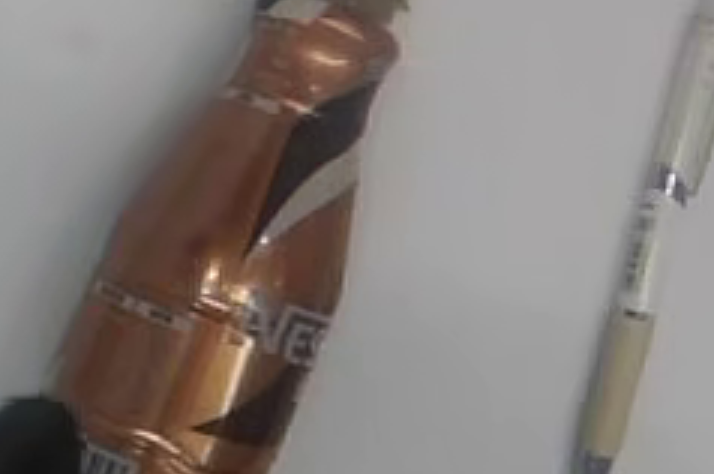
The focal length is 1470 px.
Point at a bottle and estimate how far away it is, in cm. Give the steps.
Location: (199, 328)
Opposite edges: (137, 195), (342, 278)
Span in pixels = √((342 − 137)² + (278 − 195)²) = 221 px
Real span ≈ 5.2 cm
Depth = focal length × real span ÷ span in pixels = 1470 × 5.2 ÷ 221 = 34.6 cm
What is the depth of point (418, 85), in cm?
39.6
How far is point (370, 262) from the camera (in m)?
0.393
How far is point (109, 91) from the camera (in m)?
0.378
